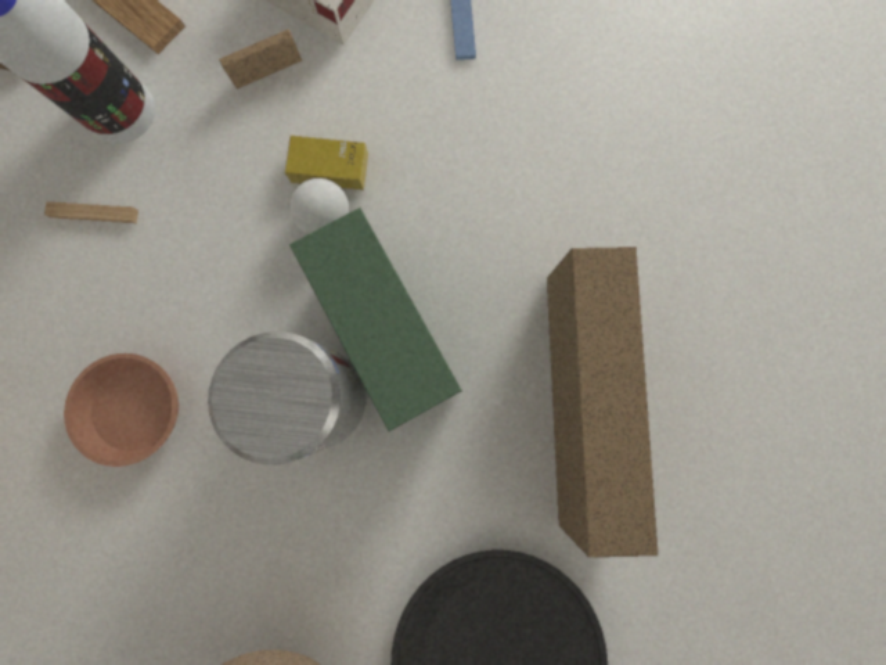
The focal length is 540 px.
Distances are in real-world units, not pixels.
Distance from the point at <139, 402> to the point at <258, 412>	0.163 m
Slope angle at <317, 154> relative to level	0 degrees
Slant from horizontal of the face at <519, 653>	0 degrees
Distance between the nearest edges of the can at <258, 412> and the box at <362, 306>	0.008 m
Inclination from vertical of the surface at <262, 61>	0 degrees
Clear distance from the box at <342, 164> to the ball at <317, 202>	0.004 m
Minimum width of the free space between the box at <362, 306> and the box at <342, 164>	0.049 m
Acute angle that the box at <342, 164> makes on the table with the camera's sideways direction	6 degrees
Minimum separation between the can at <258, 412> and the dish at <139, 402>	0.059 m
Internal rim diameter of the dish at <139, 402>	0.073 m
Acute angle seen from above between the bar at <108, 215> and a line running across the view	4 degrees
